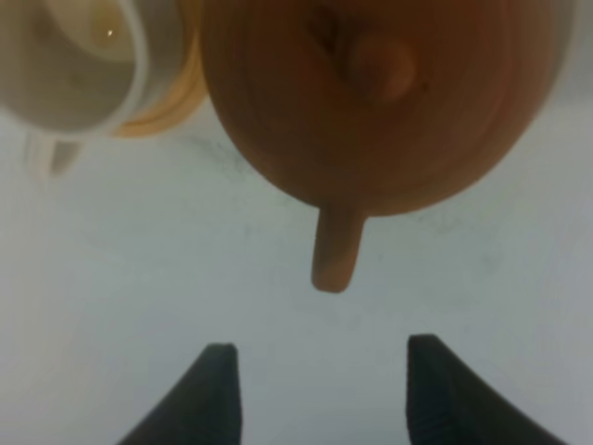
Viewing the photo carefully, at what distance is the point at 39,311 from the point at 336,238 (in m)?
0.179

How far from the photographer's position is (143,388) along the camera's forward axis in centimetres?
28.0

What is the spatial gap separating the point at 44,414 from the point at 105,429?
0.111 ft

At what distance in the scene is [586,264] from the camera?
21.4 centimetres

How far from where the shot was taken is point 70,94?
199 mm

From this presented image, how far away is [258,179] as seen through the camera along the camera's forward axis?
0.727 ft

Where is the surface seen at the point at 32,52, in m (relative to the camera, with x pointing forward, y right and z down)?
(0.199, -0.092, -0.061)

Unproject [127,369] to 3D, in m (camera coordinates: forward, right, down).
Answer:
(0.276, -0.082, 0.070)

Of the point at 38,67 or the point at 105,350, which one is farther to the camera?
the point at 105,350

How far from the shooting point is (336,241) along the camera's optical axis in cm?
15.7

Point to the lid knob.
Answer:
[380, 70]

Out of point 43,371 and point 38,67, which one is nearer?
point 38,67

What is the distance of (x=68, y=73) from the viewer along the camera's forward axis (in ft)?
0.673

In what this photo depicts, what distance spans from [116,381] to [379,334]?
0.135 metres

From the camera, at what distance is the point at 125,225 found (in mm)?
241

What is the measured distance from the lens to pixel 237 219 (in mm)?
231

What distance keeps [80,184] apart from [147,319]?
69mm
